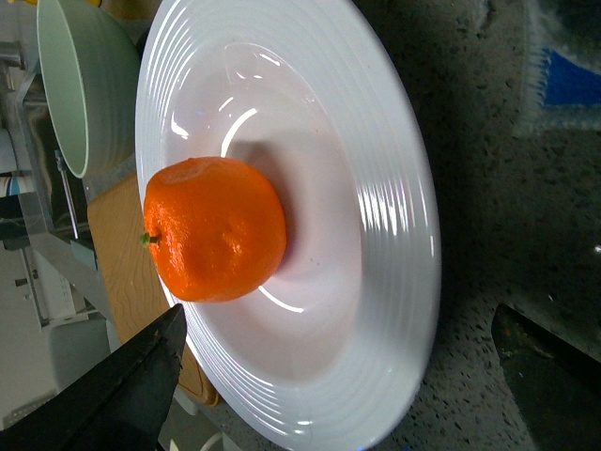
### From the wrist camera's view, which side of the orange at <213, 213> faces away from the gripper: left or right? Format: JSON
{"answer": "left"}

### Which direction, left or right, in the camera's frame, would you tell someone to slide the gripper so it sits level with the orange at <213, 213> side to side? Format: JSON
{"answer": "left"}

